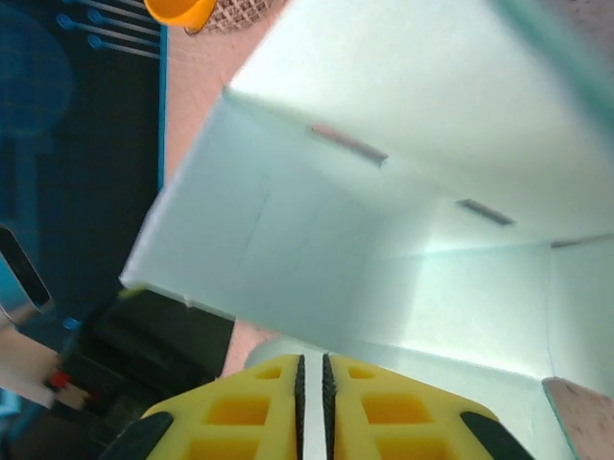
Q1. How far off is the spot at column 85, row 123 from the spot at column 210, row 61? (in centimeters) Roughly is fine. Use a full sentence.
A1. The real-world distance between the spot at column 210, row 61 and the spot at column 85, row 123 is approximately 29 cm.

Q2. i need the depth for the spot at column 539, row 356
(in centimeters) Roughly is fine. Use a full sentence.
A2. The estimated depth of the spot at column 539, row 356 from the camera is 15 cm.

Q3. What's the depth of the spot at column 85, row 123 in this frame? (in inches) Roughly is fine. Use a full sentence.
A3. The z-distance from the camera to the spot at column 85, row 123 is 23 in.

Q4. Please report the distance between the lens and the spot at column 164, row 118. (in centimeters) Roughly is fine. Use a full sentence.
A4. The camera sees the spot at column 164, row 118 at a depth of 58 cm.

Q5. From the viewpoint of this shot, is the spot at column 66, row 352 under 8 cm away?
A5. No

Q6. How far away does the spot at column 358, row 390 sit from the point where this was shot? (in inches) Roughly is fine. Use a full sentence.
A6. The camera is separated from the spot at column 358, row 390 by 3 in.

